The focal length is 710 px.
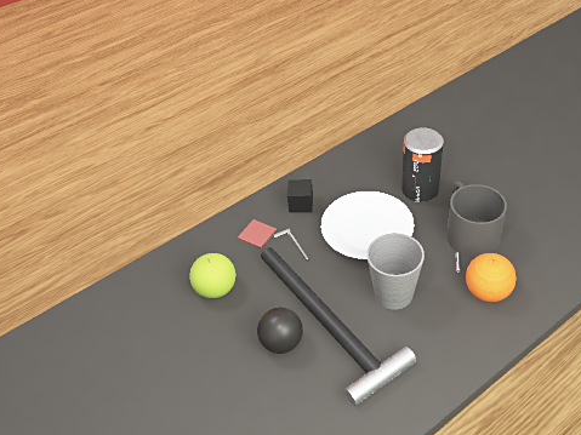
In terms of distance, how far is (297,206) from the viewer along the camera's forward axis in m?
1.233

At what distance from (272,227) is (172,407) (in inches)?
14.04

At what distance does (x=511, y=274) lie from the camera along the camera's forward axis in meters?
1.038

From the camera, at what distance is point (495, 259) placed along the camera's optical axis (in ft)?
3.431

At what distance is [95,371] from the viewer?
1057 millimetres

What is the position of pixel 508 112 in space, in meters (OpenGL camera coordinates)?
(0.437, 0.211, -1.389)

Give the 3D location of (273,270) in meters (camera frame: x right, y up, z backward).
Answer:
(-0.027, -0.086, -1.141)

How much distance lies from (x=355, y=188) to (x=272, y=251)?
219 mm

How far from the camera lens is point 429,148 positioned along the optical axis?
1151mm

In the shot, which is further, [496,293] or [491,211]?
[491,211]

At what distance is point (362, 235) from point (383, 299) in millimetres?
153

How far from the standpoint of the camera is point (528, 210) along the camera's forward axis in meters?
1.202

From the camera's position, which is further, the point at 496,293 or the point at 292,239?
the point at 292,239

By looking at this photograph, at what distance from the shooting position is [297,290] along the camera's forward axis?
1.098 m

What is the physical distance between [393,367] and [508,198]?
41.9cm

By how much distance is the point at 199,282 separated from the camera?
109.0 centimetres
